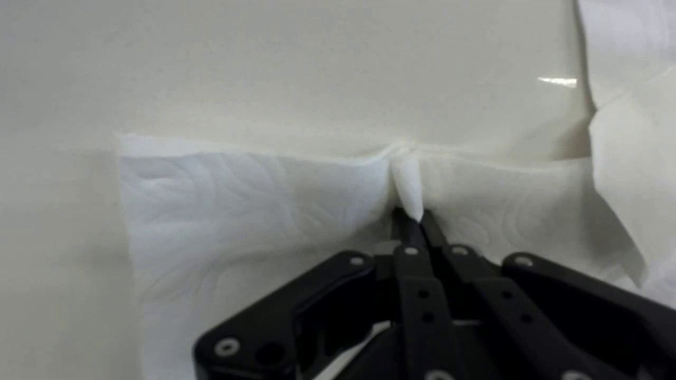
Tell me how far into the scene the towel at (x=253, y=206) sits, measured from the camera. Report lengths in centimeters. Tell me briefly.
The depth of the towel at (x=253, y=206) is 15.5 centimetres.
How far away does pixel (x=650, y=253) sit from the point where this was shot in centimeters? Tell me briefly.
The camera is separated from pixel (x=650, y=253) by 16.7 centimetres.
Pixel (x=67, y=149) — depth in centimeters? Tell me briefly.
Along the camera's viewing axis, pixel (x=67, y=149) is 14.5 centimetres out.
